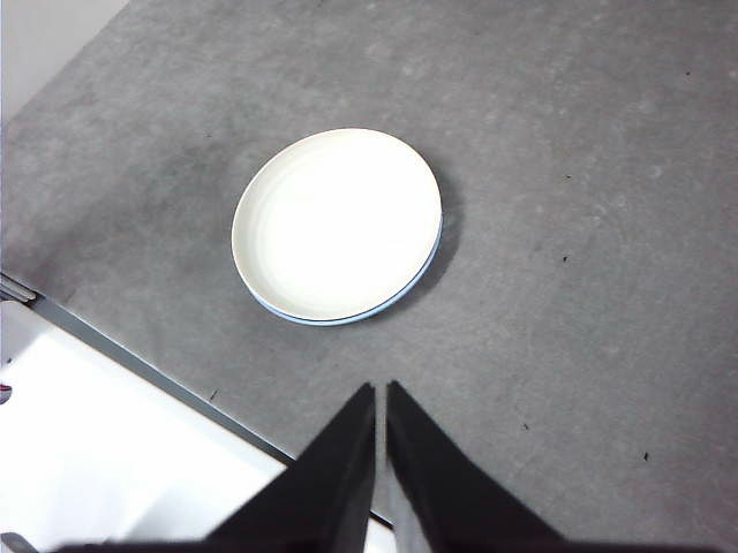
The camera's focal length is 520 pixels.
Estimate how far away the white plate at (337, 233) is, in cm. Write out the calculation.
True span ≈ 20.1 cm
Edges: (247, 286), (427, 167)
Span in pixels = √((427 - 247)² + (286 - 167)²) = 216 px
Distance from the camera = focal length · true span / span in pixels = 520 · 20.1 / 216 = 48.4 cm
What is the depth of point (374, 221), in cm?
49.6
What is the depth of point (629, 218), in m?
0.449
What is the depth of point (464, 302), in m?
0.448
